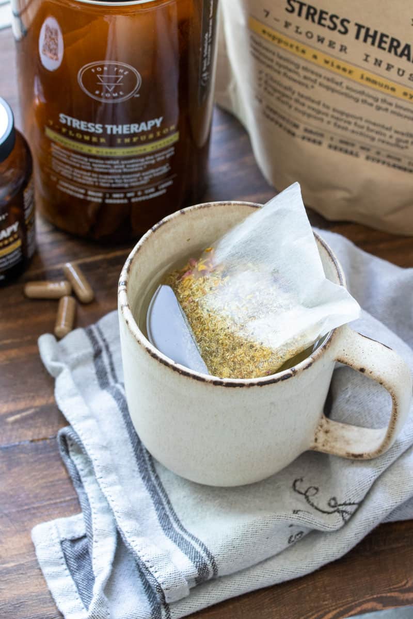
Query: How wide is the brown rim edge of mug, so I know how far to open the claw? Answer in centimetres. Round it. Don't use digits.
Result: Seven centimetres.
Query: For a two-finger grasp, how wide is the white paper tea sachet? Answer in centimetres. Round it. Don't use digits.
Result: Seven centimetres.
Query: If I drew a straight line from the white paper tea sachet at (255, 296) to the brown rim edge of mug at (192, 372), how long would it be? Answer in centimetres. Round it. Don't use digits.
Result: Five centimetres.
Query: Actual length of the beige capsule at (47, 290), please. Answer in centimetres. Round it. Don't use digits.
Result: Two centimetres.
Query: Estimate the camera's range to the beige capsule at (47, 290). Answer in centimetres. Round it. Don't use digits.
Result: Fifty-five centimetres.
